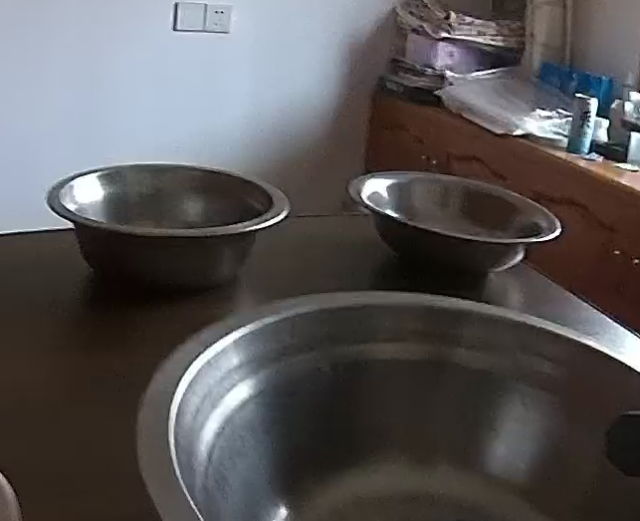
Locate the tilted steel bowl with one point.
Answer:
[413,473]

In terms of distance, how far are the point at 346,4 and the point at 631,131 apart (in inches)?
36.02

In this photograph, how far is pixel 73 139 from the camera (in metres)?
1.941

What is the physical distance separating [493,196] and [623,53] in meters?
1.546

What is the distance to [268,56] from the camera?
2.082m

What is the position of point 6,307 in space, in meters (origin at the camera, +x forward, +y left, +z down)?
(0.335, 0.150, 0.019)

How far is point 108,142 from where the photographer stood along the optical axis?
1985mm

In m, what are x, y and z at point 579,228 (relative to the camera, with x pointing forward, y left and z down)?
(1.515, -0.548, -0.078)

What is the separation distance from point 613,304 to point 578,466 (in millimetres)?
1332

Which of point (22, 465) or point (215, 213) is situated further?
point (215, 213)

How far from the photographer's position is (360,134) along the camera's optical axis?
7.495ft

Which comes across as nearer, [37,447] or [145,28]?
[37,447]

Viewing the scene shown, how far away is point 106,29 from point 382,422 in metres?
1.879

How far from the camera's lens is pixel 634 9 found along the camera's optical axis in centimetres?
174.6

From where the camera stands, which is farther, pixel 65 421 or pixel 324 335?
pixel 65 421

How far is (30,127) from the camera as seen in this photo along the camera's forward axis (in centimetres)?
188.1

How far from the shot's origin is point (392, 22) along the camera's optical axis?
218.3 cm

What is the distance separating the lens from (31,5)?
176.7 centimetres
